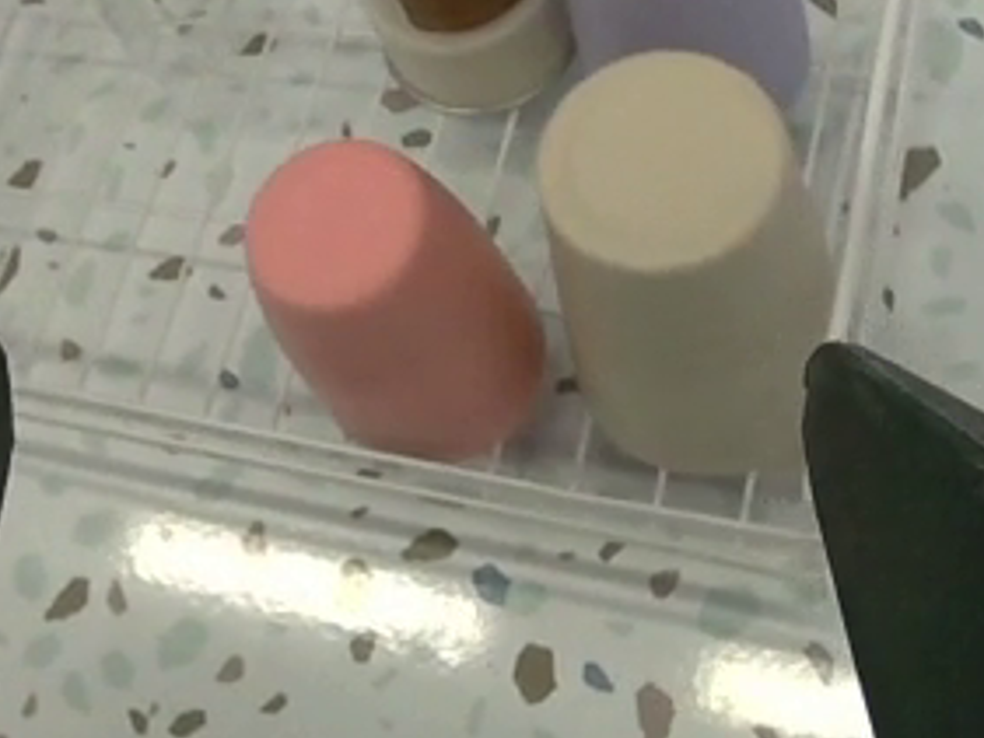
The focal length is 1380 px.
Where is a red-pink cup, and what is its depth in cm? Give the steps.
Location: (393, 299)
Endpoints: (298, 371), (485, 236)
Size in the image = sqrt((485 - 298)^2 + (371 - 236)^2) = 231 px
True size: about 6.6 cm
Distance from the camera = focal length * true size / size in the image = 1380 * 6.6 / 231 = 39.4 cm
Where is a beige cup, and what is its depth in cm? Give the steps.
Location: (681, 211)
Endpoints: (562, 300), (828, 256)
Size in the image = sqrt((828 - 562)^2 + (300 - 256)^2) = 270 px
True size: about 6.9 cm
Distance from the camera = focal length * true size / size in the image = 1380 * 6.9 / 270 = 35.3 cm
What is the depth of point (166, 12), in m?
0.53
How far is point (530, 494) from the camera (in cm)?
46.6
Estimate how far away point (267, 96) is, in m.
0.59
